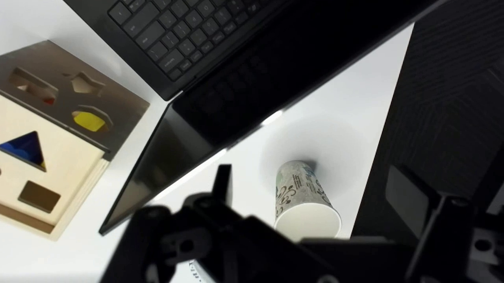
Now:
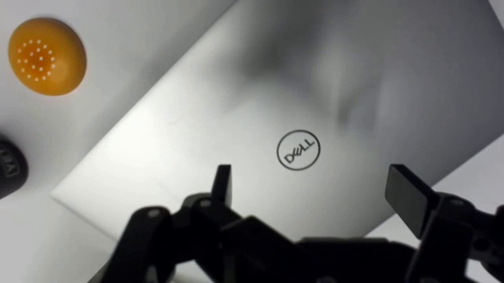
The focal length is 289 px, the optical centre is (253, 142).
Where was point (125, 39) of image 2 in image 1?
out of view
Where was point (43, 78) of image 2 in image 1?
out of view
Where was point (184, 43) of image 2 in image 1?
out of view
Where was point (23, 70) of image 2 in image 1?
out of view
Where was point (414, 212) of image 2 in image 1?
on the gripper
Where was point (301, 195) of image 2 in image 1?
out of view
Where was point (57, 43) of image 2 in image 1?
out of view
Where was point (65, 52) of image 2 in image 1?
out of view
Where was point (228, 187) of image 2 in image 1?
on the gripper
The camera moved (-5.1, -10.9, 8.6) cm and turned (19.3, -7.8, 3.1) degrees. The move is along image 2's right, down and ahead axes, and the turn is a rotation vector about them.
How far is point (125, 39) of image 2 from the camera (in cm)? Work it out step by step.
Match in image 1: out of view, so can't triangulate
Depth ≈ 26.1 cm
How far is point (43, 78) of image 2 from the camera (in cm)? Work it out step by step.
Match in image 1: out of view, so can't triangulate
Depth ≈ 25.7 cm
